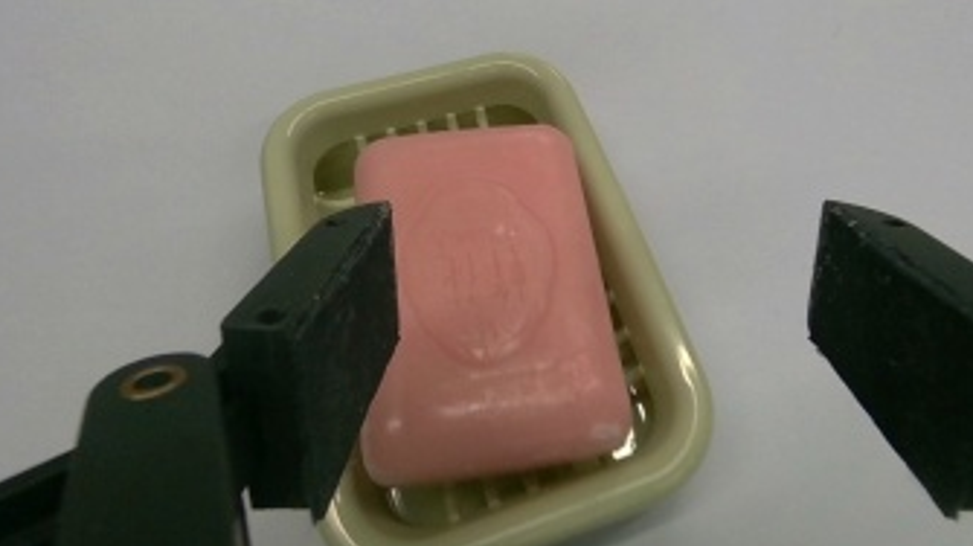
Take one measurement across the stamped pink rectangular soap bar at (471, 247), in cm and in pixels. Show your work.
Actual span ≈ 7.9 cm
Opposite edges: (455, 126), (502, 471)
Span in the image = √((502 - 455)² + (471 - 126)²) = 348 px
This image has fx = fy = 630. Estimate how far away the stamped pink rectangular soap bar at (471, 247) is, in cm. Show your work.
Distance = focal length × actual span / span in the image = 630 × 7.9 / 348 = 14.3 cm
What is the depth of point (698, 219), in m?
0.192
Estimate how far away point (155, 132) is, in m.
0.201
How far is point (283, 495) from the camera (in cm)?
7.0
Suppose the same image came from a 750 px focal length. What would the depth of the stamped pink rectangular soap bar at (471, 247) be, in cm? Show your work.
Distance = focal length × actual span / span in the image = 750 × 7.9 / 348 = 17.0 cm
